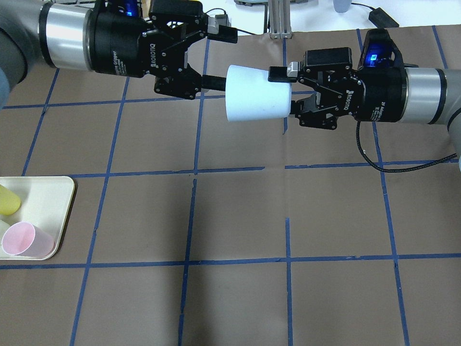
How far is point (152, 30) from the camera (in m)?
0.404
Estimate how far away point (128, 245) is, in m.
0.821
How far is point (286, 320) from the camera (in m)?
0.728
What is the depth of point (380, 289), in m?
0.748
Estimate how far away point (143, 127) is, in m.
0.959
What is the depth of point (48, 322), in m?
0.759
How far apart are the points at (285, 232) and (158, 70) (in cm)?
48.9
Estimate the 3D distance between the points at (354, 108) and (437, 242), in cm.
48.0
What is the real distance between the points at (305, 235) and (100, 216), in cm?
52.7
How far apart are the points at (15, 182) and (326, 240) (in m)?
0.846
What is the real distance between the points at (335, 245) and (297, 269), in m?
0.106
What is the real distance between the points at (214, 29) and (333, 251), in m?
0.561
